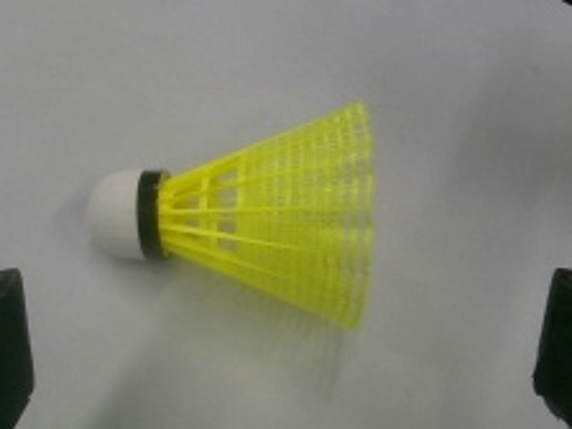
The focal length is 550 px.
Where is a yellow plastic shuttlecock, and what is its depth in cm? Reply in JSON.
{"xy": [261, 215], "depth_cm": 14.5}
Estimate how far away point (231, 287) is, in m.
0.175
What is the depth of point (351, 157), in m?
0.140
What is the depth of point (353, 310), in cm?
14.5
